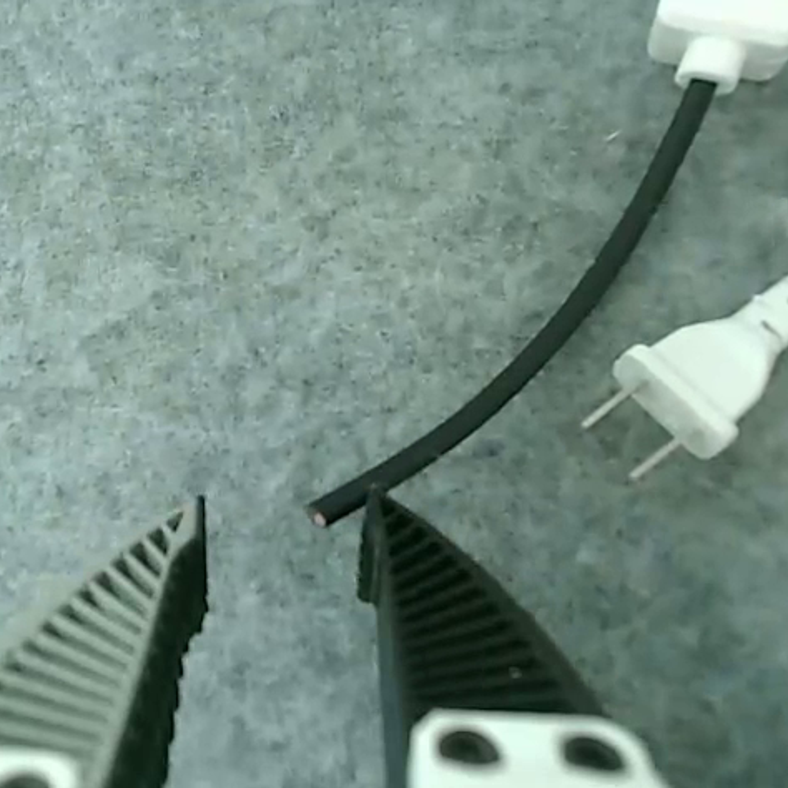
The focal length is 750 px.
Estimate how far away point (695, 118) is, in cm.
16.1
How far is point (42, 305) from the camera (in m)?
0.182
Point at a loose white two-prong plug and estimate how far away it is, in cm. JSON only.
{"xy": [704, 374], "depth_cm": 13.8}
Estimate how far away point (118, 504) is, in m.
0.165
